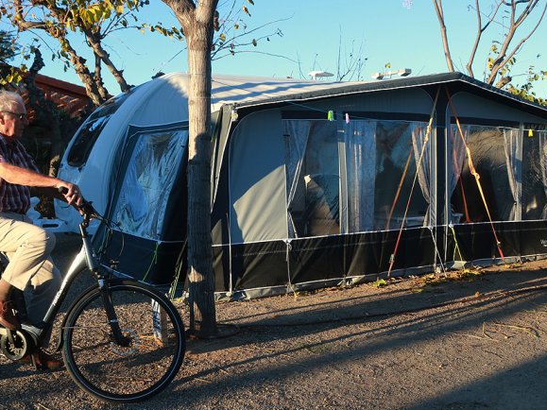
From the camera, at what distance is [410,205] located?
27.4 ft

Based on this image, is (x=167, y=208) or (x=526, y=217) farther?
(x=526, y=217)

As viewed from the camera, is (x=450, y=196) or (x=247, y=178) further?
(x=450, y=196)

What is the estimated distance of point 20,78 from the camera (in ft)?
38.2

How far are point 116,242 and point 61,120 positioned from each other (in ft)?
32.1

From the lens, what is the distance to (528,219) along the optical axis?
947cm

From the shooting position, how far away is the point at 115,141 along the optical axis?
346 inches

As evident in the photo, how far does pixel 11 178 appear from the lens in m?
3.95

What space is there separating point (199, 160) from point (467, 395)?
8.73 ft

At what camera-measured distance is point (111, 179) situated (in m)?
8.72

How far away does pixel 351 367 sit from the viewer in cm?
487

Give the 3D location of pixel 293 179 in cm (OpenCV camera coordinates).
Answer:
(23, -29, 743)

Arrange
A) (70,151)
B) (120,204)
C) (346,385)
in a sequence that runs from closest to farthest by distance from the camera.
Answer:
(346,385), (120,204), (70,151)

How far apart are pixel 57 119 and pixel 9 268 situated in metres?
12.0

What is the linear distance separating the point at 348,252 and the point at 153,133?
111 inches

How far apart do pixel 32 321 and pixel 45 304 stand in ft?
0.43

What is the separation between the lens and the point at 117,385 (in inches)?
167

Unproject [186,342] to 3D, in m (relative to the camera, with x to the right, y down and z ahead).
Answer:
(-0.70, 1.11, 5.35)

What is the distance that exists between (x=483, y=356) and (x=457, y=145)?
167 inches

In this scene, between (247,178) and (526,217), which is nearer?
(247,178)

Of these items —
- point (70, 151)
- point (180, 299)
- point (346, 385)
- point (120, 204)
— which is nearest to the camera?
point (346, 385)

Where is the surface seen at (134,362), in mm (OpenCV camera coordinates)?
(-967, 1097, 4640)

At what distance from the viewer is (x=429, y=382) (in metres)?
4.59
